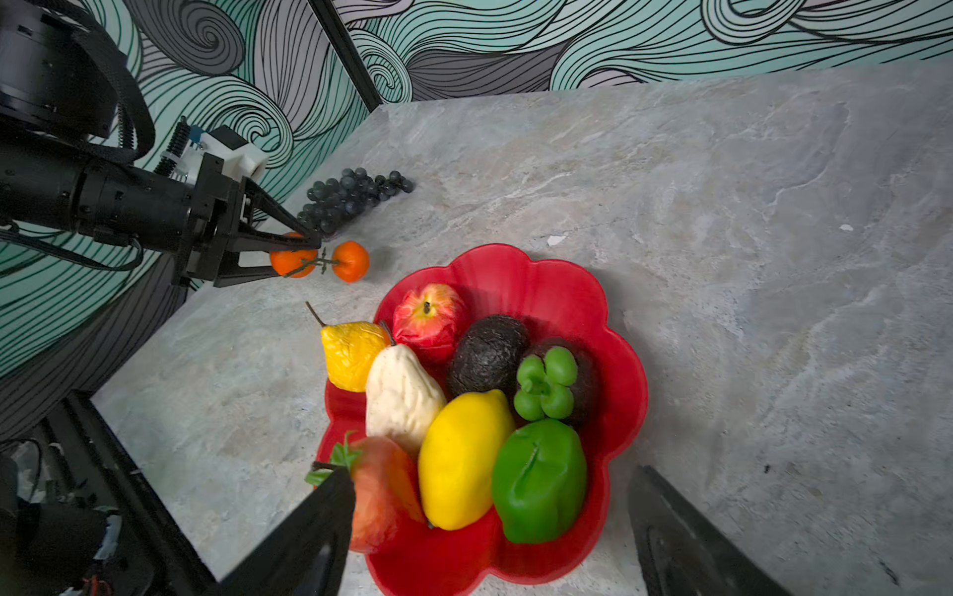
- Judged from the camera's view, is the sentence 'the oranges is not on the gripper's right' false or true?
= true
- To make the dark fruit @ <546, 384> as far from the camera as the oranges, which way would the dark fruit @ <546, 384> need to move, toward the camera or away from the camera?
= away from the camera
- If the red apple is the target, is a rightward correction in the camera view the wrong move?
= yes
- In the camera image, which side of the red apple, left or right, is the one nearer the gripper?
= right
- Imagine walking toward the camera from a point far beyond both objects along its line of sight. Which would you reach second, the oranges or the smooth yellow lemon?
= the smooth yellow lemon
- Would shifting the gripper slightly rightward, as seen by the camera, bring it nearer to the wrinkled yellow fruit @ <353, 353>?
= no
